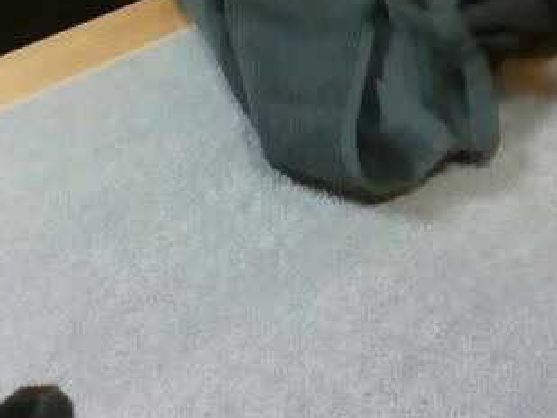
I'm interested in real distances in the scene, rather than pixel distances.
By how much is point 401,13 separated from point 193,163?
0.528ft

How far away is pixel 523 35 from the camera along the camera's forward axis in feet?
2.210

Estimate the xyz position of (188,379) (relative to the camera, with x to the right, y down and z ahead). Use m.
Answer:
(-0.042, 0.080, 0.520)

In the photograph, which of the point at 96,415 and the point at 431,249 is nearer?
the point at 96,415

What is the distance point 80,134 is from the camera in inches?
25.91

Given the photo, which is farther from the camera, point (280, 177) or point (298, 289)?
point (280, 177)

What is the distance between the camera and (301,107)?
617mm

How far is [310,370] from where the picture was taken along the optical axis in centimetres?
51.9

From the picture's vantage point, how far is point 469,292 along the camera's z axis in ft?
1.796

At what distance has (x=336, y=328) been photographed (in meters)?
0.536

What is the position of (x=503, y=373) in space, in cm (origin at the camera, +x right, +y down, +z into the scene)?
(10.5, 7.7, 50.9)

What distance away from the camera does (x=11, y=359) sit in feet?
1.757

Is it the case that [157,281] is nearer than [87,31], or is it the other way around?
[157,281]

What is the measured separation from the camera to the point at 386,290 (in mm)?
552

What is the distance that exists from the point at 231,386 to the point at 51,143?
0.215 meters

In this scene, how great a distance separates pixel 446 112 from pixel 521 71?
0.281 feet

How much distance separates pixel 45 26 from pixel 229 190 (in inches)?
9.16

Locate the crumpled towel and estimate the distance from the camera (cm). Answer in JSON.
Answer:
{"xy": [341, 63], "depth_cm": 65.0}
